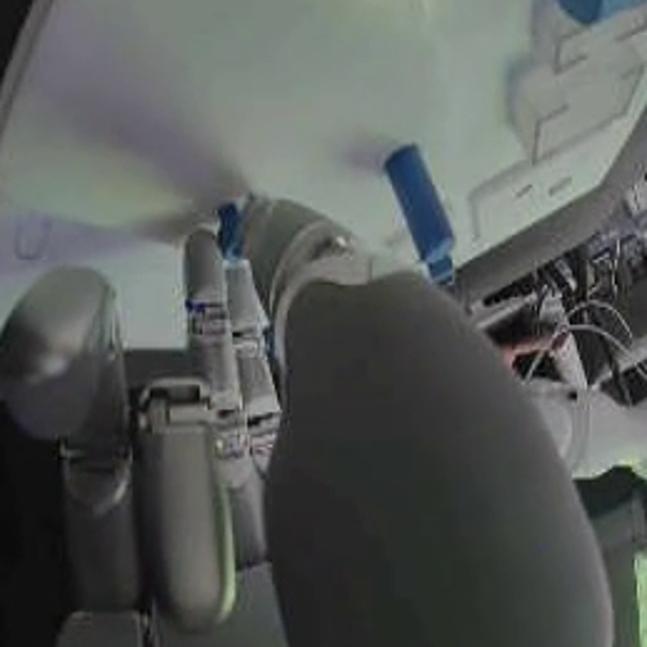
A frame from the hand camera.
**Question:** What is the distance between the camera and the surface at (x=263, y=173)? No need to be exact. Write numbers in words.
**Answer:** one hundred fifteen millimetres

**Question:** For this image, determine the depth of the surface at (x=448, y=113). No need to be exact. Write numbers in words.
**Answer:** one hundred thirty-one millimetres

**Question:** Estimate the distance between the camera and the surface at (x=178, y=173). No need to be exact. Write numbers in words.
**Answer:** ninety-six millimetres

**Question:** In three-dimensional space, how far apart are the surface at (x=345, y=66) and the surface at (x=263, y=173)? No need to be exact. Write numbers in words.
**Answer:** forty-one millimetres

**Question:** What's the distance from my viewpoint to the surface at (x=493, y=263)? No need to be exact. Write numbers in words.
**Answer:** four hundred twenty-four millimetres

